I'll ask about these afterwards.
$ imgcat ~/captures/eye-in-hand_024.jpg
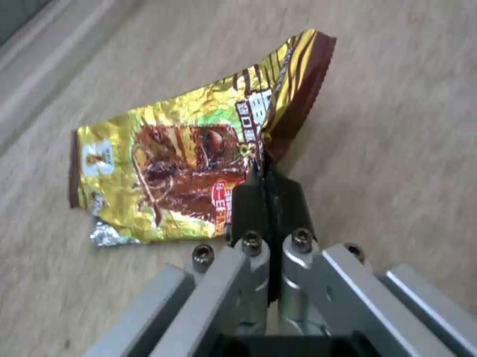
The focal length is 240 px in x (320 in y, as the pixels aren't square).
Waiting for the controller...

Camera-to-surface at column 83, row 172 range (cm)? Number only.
20.0
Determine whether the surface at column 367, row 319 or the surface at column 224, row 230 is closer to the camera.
surface at column 367, row 319
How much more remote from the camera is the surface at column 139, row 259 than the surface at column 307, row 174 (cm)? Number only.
2.1
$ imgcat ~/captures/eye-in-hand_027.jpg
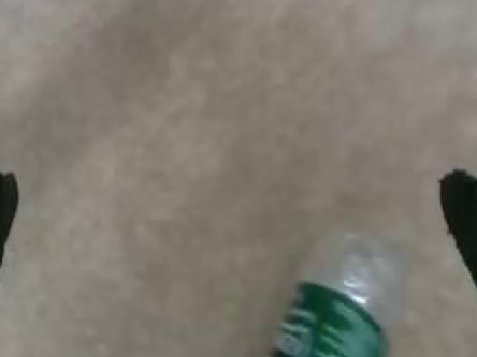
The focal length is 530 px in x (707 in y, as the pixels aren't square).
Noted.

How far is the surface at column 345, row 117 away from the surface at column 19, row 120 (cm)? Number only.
26.9
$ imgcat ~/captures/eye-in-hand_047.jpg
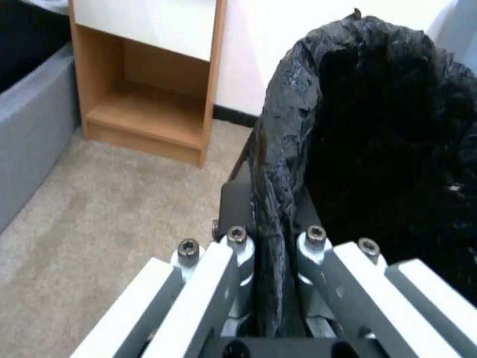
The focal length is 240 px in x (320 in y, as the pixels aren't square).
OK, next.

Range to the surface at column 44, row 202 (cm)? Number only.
59.9
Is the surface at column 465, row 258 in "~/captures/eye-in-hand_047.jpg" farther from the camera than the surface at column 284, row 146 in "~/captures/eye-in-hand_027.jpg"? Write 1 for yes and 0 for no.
0
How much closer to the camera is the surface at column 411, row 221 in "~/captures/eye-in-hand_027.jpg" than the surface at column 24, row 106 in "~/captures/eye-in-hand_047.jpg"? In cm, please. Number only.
15.4
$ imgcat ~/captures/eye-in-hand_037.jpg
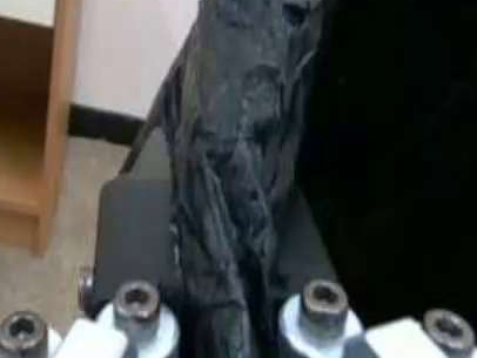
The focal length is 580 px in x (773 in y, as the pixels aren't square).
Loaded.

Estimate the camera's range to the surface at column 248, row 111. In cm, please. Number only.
10.3
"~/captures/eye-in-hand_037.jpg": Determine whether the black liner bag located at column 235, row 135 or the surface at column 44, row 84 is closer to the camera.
black liner bag located at column 235, row 135
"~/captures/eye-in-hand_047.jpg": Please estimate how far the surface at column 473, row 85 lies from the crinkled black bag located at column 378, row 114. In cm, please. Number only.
6.0
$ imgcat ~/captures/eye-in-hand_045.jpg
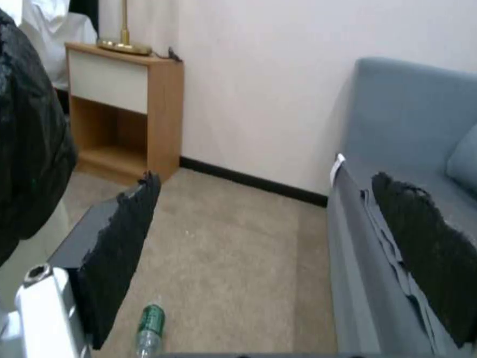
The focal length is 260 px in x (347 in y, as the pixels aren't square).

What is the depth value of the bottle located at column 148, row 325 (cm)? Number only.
60.0
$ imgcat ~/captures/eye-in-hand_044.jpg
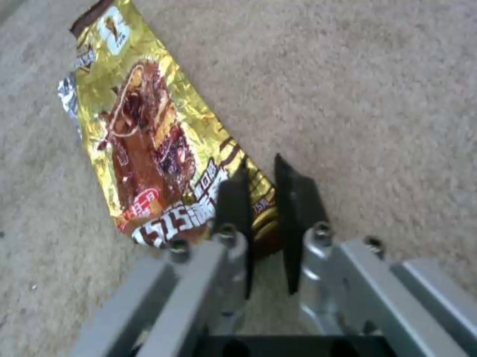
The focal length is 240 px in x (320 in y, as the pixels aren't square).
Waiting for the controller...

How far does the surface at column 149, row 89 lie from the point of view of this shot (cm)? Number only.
15.8
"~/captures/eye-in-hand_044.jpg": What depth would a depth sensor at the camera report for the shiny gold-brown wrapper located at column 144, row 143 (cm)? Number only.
14.7
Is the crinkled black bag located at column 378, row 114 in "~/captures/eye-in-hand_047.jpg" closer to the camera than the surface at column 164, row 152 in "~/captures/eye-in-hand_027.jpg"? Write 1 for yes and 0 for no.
1
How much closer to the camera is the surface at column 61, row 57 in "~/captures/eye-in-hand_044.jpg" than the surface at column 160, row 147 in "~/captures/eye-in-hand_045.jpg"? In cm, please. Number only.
99.1
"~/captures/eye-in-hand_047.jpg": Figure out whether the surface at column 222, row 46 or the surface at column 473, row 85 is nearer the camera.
surface at column 473, row 85
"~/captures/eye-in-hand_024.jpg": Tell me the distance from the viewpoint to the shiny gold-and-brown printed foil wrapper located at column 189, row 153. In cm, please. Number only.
16.6
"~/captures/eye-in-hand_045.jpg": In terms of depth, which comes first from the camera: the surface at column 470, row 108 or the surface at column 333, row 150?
surface at column 470, row 108
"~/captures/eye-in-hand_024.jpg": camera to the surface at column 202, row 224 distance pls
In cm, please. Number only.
14.7
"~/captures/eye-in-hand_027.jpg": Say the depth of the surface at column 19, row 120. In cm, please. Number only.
42.7
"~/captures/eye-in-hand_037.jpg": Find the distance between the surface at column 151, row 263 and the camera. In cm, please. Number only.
9.9
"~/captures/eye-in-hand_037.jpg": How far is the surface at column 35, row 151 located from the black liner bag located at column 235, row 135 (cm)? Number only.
86.7
